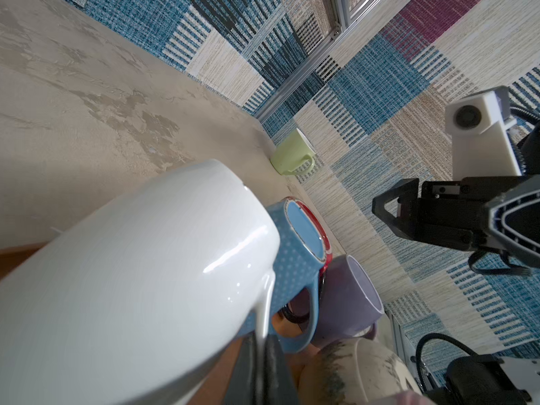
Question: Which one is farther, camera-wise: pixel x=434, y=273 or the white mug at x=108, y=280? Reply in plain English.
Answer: Comparing pixel x=434, y=273 with the white mug at x=108, y=280, the object at greater depth is pixel x=434, y=273.

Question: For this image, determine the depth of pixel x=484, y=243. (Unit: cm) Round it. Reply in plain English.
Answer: The distance from the camera to pixel x=484, y=243 is 22 cm.

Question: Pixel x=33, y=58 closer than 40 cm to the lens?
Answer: yes

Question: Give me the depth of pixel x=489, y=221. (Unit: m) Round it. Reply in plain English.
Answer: Relative to the camera, pixel x=489, y=221 sits at a depth of 0.16 m.

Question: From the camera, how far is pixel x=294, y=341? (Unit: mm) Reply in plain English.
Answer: Pixel x=294, y=341 has a depth from the camera of 207 mm.

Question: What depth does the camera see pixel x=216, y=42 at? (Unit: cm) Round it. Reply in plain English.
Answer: From the lens, pixel x=216, y=42 is about 52 cm away.

